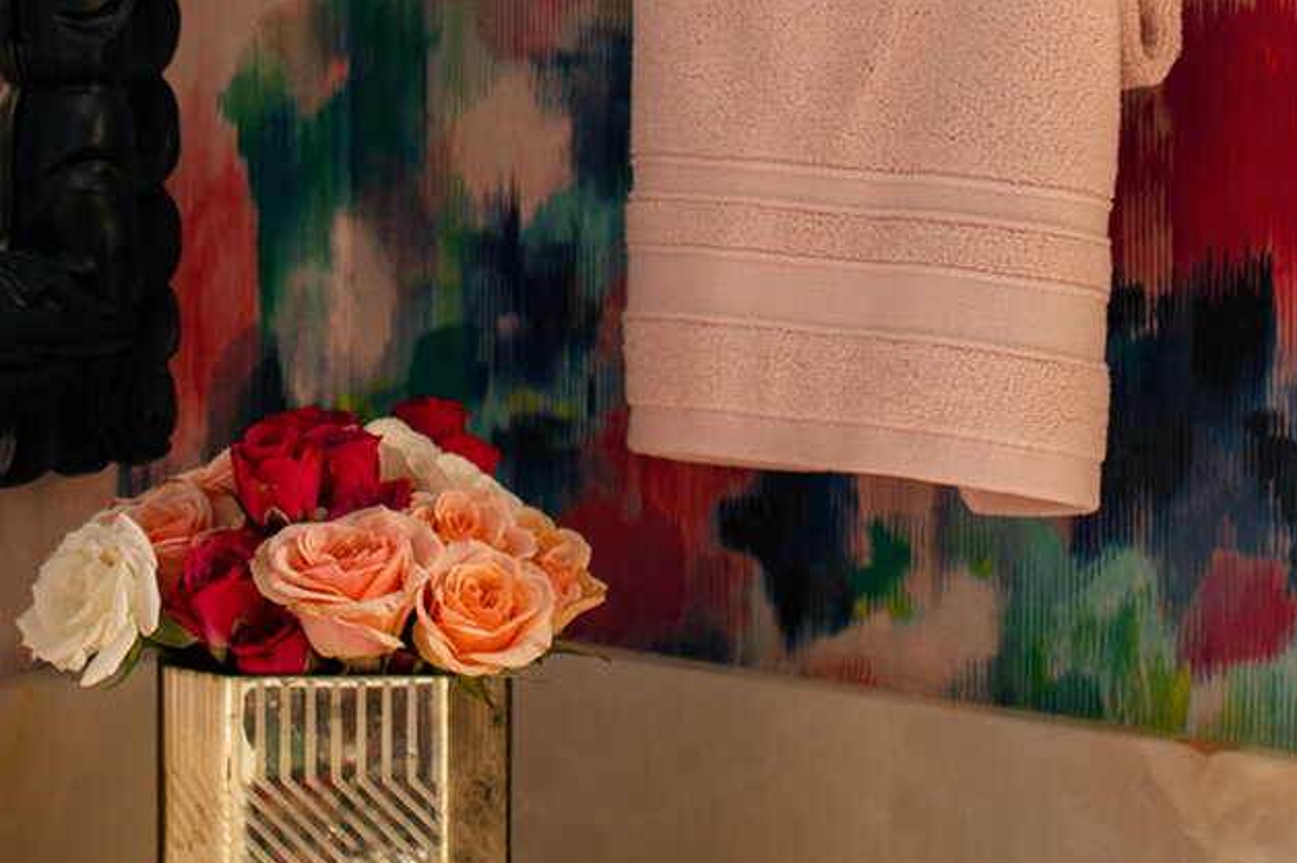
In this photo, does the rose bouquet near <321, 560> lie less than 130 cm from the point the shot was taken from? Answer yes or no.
No.
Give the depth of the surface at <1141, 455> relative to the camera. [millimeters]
Around 2275 mm.
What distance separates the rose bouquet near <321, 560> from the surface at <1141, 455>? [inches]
Around 11.5 in.
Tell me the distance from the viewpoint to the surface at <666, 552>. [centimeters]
Around 240.9 cm.
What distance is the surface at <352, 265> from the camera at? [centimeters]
Around 247.6 cm.
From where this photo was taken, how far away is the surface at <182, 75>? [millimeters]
Around 2406 mm.
